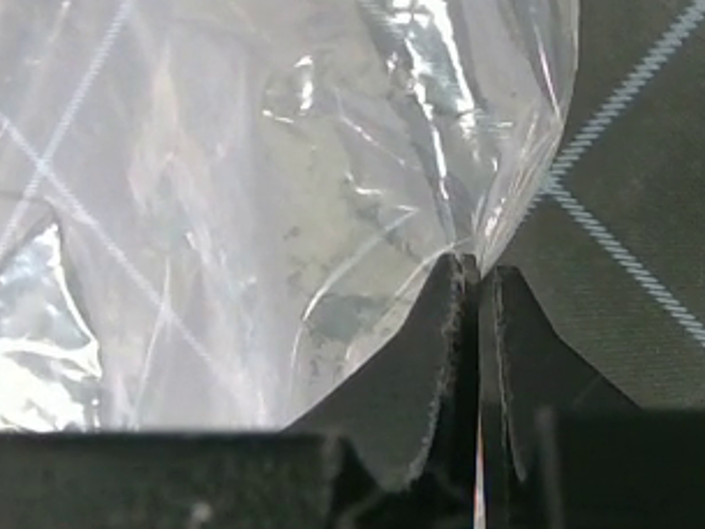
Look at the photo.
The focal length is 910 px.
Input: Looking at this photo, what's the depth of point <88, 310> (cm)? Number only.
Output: 26.6
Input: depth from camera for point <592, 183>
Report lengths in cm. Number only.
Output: 17.4
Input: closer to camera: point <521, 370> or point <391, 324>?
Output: point <521, 370>
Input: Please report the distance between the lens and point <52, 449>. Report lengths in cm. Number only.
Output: 3.7
